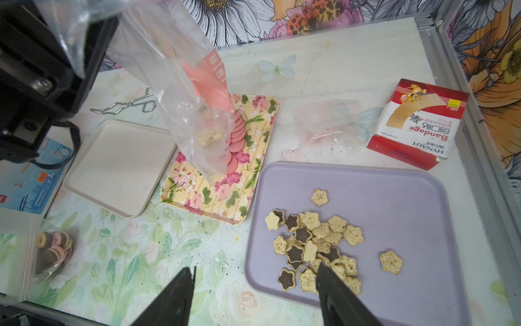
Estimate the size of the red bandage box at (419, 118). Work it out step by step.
Physical size: about 14.1 cm
Opposite edges: (403, 161), (432, 85)
Apparent size = sqrt((432 - 403)^2 + (161 - 85)^2) = 81 px
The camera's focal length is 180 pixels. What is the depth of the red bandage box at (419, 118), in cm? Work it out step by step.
Distance from the camera = focal length * physical size / apparent size = 180 * 14.1 / 81 = 31.3 cm
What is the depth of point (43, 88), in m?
0.107
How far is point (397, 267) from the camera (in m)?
0.272
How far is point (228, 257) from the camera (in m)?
0.336
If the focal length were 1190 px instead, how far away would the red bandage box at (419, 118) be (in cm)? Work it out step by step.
Distance from the camera = focal length * physical size / apparent size = 1190 * 14.1 / 81 = 207.1 cm
